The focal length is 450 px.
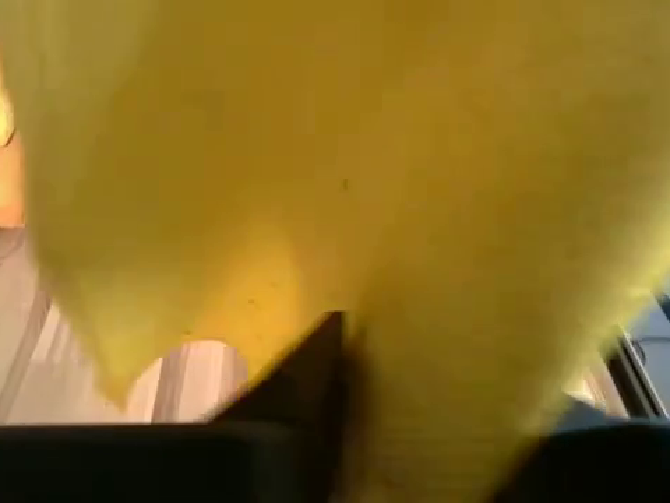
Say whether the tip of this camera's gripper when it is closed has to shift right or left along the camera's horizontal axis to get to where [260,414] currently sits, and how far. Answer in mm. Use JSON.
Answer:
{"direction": "left", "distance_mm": 23}

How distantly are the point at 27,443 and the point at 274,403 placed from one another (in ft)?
0.106

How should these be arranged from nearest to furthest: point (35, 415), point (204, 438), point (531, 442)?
point (204, 438) → point (531, 442) → point (35, 415)

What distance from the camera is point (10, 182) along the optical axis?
1.221 ft

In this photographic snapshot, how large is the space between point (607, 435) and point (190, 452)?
0.124 feet

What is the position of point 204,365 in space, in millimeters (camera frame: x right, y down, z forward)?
(-101, 88, 351)

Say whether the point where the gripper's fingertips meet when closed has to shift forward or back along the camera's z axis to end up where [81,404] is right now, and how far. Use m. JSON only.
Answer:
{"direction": "forward", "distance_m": 0.206}

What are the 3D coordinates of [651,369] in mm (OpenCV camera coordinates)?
(1140, 425, 1588)

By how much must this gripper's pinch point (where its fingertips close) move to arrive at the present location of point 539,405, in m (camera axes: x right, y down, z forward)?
(0.015, 0.003, -0.048)

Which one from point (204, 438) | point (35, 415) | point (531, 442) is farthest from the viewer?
point (35, 415)

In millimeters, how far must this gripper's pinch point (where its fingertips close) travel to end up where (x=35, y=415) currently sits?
304

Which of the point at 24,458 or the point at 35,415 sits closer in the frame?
the point at 24,458

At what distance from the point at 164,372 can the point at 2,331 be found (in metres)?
0.120

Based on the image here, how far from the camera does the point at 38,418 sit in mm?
303

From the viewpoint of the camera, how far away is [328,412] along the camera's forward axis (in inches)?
2.67

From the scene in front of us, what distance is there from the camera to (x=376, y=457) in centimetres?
8.2

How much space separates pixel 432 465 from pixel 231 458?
0.052 metres

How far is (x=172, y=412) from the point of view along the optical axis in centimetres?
32.4

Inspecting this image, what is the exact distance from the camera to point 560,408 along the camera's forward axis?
6.0 centimetres

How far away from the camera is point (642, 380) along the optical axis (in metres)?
0.417

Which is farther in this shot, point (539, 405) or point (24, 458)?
point (539, 405)

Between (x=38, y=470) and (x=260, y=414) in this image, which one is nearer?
(x=38, y=470)

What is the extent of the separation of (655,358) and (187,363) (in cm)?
184.4

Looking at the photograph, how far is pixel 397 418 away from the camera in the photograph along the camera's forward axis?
82 mm

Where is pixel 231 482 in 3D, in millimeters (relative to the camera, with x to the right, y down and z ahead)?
(-8, 18, 35)

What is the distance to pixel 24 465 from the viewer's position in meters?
0.035

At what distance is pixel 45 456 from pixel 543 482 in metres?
0.051
